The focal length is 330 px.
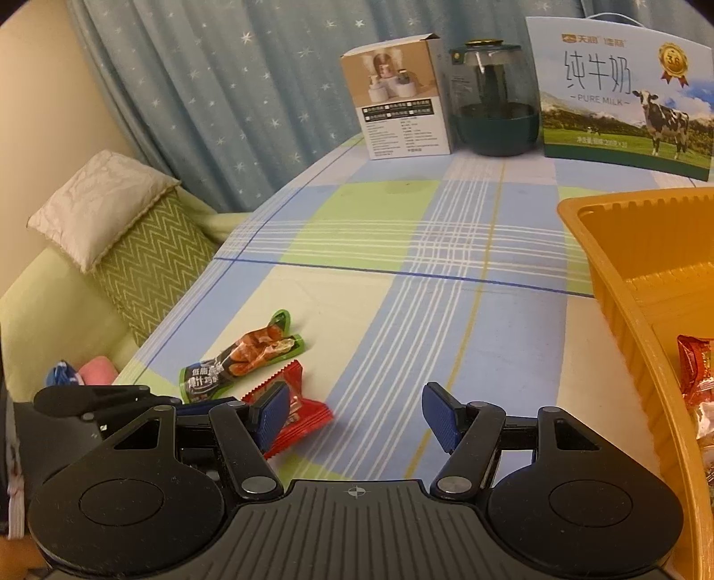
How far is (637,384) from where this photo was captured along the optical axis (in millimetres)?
147

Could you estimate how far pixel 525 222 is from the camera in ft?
0.955

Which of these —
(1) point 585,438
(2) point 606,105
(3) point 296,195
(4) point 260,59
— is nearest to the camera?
(1) point 585,438

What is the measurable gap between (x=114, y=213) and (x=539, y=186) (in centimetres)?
104.2

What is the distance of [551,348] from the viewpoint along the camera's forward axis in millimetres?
198

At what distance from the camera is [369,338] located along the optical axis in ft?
0.837

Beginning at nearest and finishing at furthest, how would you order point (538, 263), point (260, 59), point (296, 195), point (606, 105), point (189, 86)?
point (538, 263) → point (606, 105) → point (296, 195) → point (260, 59) → point (189, 86)

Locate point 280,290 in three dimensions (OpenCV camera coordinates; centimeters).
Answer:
(-7.5, -2.0, 33.4)

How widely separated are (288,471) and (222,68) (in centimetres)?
106.5

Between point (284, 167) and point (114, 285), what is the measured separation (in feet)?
2.063

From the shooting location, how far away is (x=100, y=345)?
886 millimetres

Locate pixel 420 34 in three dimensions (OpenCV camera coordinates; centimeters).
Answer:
(12.5, -52.8, 47.1)

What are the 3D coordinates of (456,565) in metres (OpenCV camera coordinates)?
(0.015, 0.038, 0.038)

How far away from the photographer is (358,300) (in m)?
0.288

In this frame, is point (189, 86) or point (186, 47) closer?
point (186, 47)

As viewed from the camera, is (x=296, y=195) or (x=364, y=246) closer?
(x=364, y=246)

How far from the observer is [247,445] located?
0.232 feet

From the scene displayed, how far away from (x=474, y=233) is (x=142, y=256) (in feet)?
3.110

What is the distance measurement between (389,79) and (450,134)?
0.123 meters

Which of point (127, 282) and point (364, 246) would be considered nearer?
point (364, 246)

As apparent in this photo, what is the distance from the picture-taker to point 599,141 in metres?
0.311

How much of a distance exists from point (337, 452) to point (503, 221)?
0.850ft

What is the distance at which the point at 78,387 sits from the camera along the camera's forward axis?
0.514 feet
